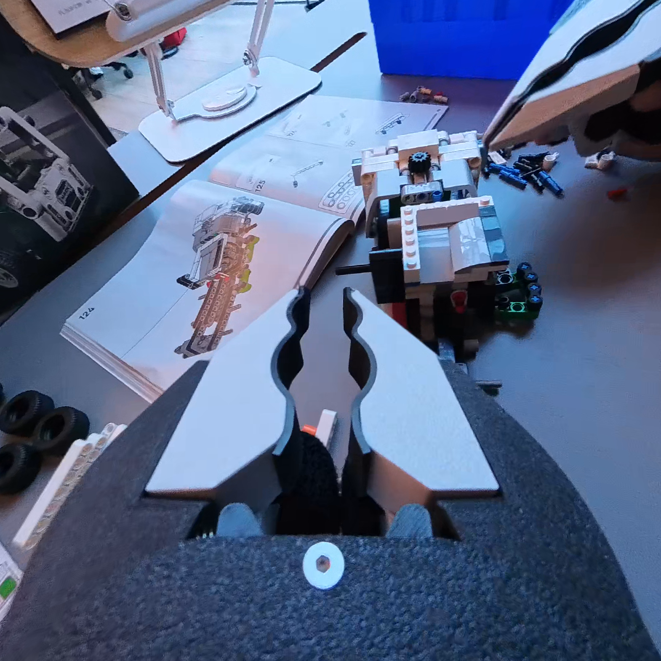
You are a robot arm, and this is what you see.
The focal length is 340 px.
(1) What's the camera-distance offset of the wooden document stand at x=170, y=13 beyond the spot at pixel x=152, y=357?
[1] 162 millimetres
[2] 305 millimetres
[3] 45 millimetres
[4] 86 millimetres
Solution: [3] 45 millimetres
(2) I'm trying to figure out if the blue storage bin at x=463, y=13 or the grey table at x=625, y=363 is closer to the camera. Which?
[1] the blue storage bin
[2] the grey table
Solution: [2] the grey table
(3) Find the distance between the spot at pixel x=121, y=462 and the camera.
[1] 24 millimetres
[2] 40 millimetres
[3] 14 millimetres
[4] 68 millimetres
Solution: [4] 68 millimetres
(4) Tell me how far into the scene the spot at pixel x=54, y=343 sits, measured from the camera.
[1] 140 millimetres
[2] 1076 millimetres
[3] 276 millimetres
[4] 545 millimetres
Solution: [3] 276 millimetres
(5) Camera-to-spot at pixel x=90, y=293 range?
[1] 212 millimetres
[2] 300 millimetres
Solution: [2] 300 millimetres
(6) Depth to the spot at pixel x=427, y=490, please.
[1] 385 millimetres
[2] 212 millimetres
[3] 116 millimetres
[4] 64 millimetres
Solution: [4] 64 millimetres
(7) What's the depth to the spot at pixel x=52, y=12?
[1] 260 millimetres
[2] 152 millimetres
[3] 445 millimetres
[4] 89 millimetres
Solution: [1] 260 millimetres
